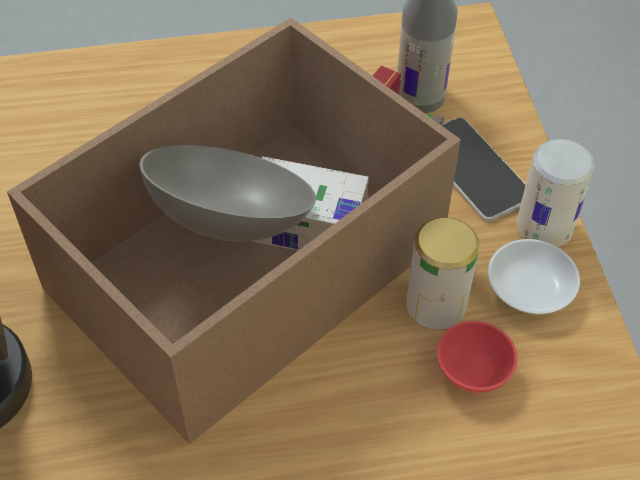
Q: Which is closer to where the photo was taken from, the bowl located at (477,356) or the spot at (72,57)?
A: bowl located at (477,356)
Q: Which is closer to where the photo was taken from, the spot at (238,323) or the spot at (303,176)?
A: spot at (238,323)
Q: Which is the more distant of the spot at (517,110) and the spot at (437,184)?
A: spot at (517,110)
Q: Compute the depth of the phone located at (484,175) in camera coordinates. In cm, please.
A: 124
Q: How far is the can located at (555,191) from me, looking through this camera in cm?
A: 110
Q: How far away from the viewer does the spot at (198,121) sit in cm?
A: 115
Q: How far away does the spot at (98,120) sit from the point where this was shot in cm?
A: 130
